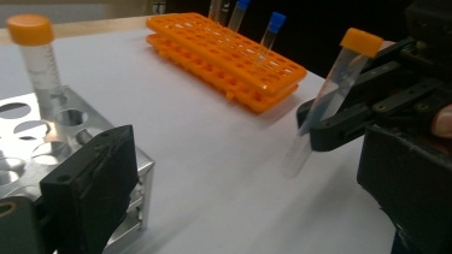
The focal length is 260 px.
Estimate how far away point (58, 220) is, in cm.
6.7
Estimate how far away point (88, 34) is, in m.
0.47
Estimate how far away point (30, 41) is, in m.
0.14
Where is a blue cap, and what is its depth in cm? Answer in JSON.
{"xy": [277, 18], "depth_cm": 30.5}
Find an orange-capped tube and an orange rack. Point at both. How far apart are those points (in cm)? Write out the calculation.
Orange-capped tube: pixel (29, 27), depth ≈ 14.0 cm
Orange rack: pixel (209, 49), depth ≈ 37.2 cm
Gap in the image plane ≈ 10.7 cm
Depth gap = 37.2 − 14.0 = 23.2 cm
Straight-line distance = √(gap in the image plane² + depth gap²) = √(10.7² + 23.2²) = 25.5 cm
